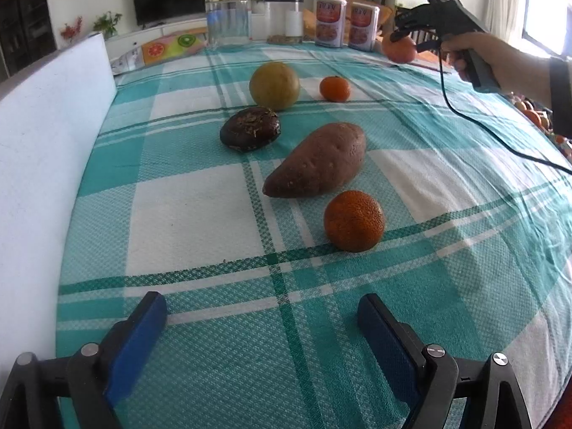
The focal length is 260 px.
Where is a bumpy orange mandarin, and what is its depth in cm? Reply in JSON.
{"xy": [354, 221], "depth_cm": 11.8}
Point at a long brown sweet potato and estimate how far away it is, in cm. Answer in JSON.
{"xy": [317, 161], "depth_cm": 13.5}
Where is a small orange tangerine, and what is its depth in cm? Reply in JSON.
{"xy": [335, 89], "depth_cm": 24.1}
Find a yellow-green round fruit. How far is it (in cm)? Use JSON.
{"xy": [275, 85], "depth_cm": 21.0}
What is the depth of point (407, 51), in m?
0.341
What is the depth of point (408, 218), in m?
0.148
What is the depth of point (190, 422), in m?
0.081
